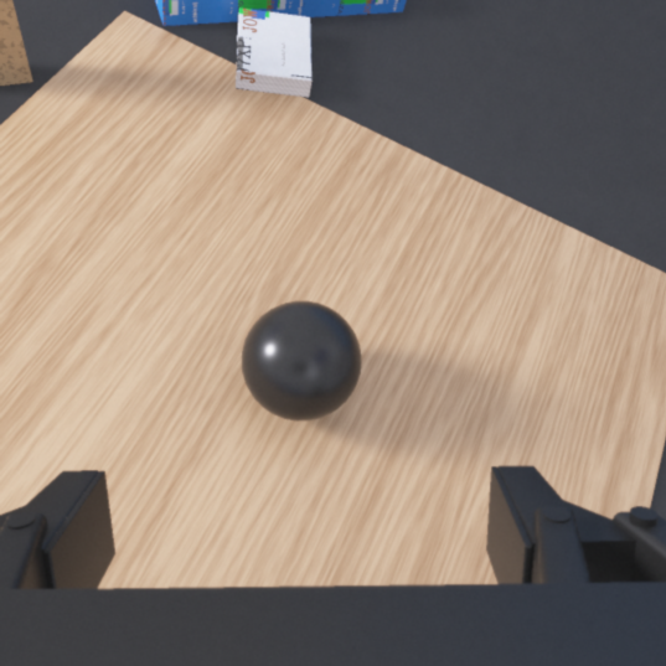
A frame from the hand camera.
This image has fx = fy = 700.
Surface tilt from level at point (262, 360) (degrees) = 52
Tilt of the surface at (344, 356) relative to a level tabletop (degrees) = 40
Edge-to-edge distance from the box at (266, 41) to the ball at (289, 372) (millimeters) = 177
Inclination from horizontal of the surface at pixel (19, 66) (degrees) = 90
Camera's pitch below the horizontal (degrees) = 59
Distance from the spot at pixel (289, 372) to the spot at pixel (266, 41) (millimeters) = 254
